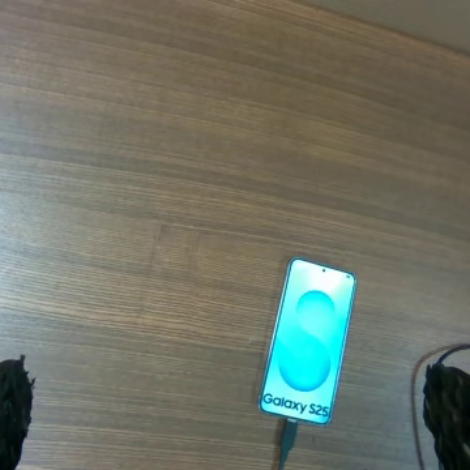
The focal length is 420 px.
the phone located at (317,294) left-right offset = Right 3.1 in
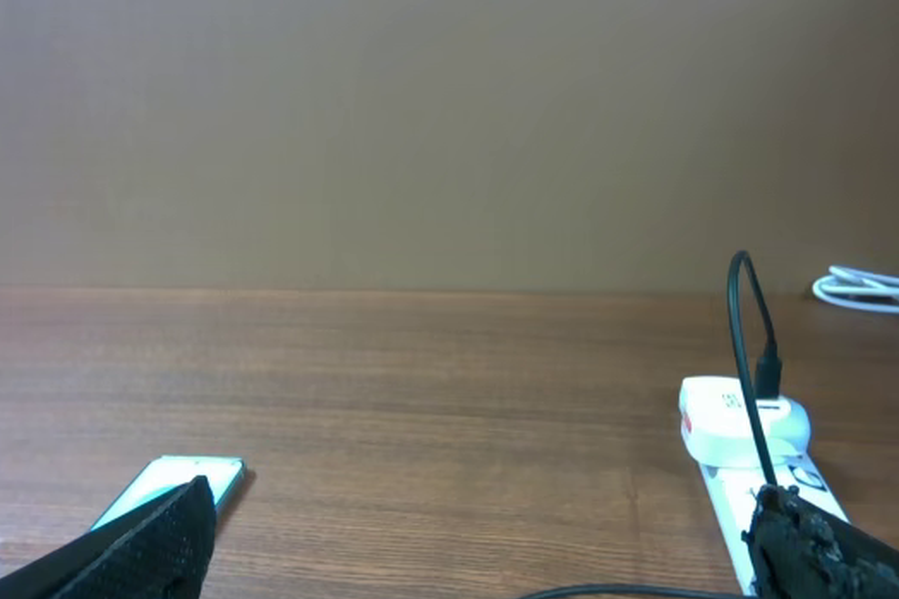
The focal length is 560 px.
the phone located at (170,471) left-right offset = Left 8.3 in
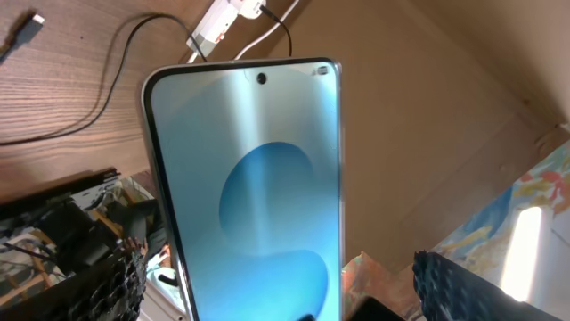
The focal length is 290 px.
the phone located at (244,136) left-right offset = Left 0.5 in
